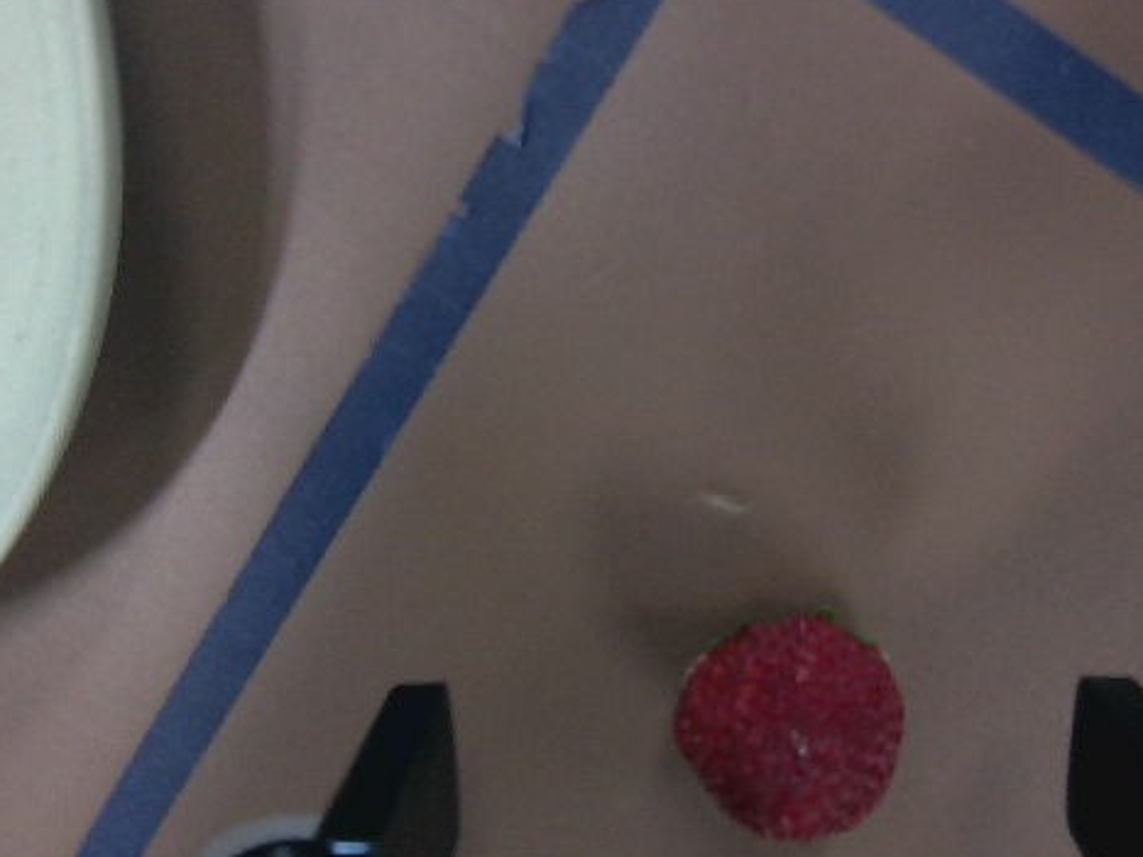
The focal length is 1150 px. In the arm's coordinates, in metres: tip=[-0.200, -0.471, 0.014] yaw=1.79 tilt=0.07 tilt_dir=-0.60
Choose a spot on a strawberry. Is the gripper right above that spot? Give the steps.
Strawberry: pixel (791, 706)
Spot straight below the gripper: (761, 728)
Error right in the picture ≈ 0.004 m
Error up in the picture ≈ 0.008 m
Picture right, in the arm's axes = (cos(yaw), sin(yaw)) = (cos(1.79), sin(1.79)) = (-0.217, 0.976)
Picture up, in the arm's axes = (-sin(yaw), cos(yaw)) = (-0.976, -0.217)
Move = error right × picture right + error up × picture up = 0.004 × (-0.217, 0.976) + 0.008 × (-0.976, -0.217) = (-0.009, 0.002) m
Goal = tip + move = (-0.200, -0.471) + (-0.009, 0.002) = (-0.209, -0.469) m
Distance to move = √((-0.009)² + 0.002²) = 0.009 m
Lined up (within 0.02 m)? 0.009 < 0.02, so yes
